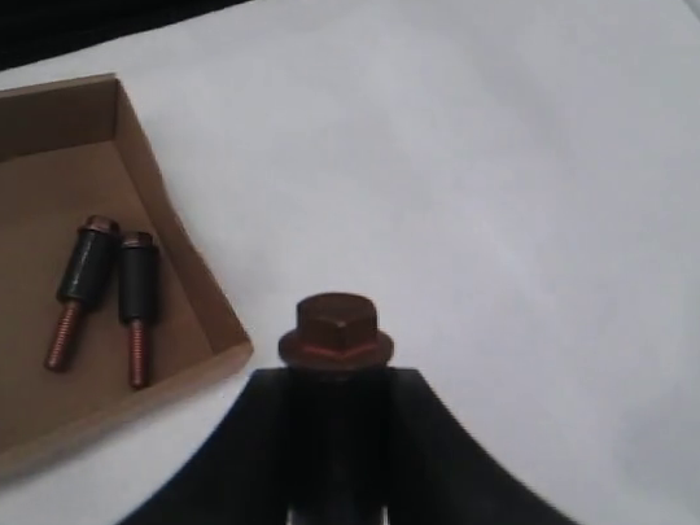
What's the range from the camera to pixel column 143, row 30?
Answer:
Pixel column 143, row 30 sits about 38.1 cm away.
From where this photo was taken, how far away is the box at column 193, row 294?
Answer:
Approximately 30.8 cm.
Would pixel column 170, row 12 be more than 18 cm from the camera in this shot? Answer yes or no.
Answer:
yes
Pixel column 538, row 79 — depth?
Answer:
It's roughly 48.6 cm from the lens.
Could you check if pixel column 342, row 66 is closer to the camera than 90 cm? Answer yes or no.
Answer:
yes
